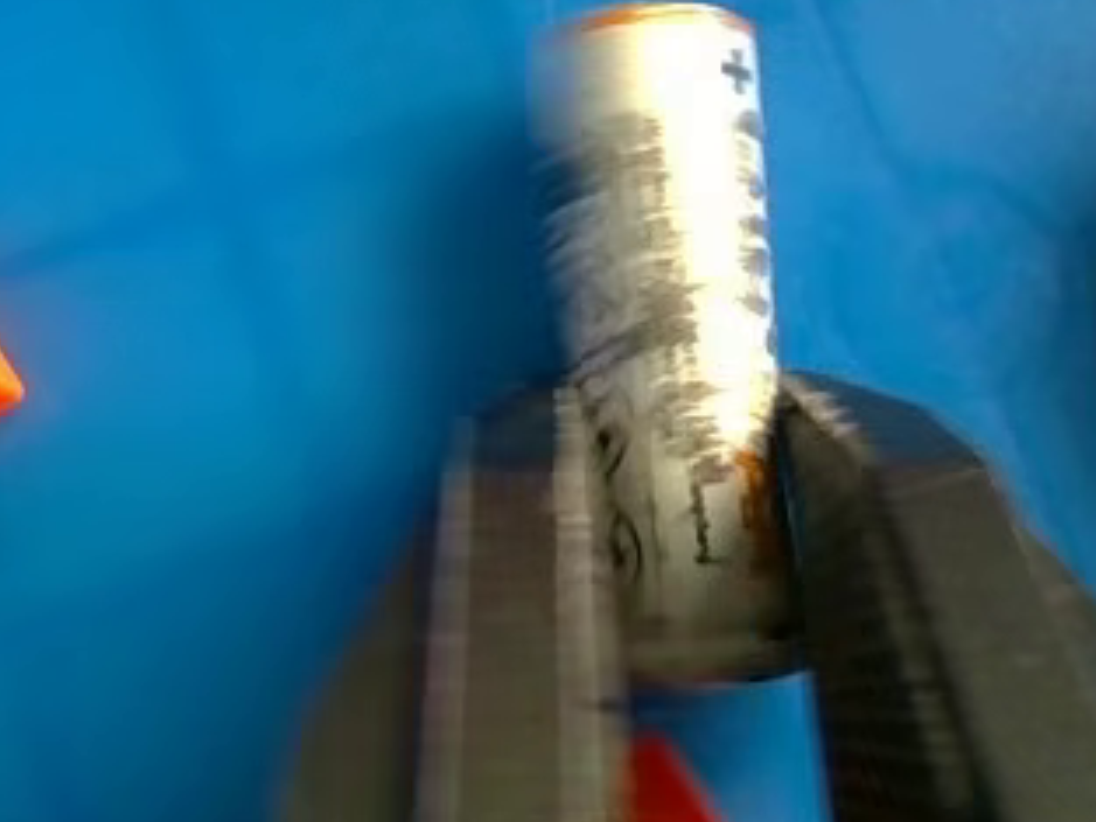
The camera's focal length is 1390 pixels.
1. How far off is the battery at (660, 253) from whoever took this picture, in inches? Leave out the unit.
4
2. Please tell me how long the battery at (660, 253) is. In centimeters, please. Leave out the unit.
5
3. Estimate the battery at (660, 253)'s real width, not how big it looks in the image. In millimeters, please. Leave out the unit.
14
